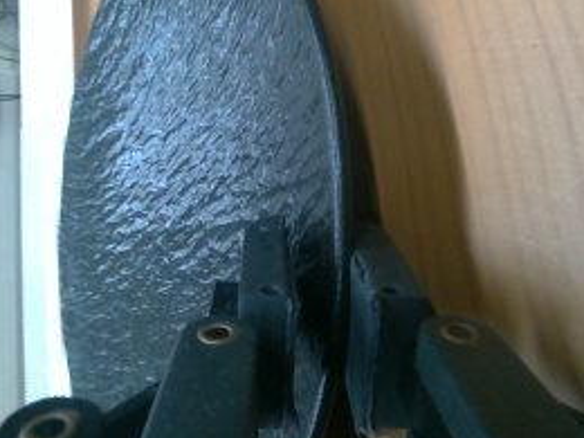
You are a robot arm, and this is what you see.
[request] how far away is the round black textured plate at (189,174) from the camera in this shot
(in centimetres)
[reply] I'd say 18.0 centimetres.
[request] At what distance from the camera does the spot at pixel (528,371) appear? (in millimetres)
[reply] 63 millimetres.
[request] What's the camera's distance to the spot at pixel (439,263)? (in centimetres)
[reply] The depth is 10.1 centimetres.
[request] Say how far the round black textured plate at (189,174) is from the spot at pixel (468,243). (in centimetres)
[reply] Somewhere around 11.2 centimetres.
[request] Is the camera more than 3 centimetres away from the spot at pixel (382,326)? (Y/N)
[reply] Y
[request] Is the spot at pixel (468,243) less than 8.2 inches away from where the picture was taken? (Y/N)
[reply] Y
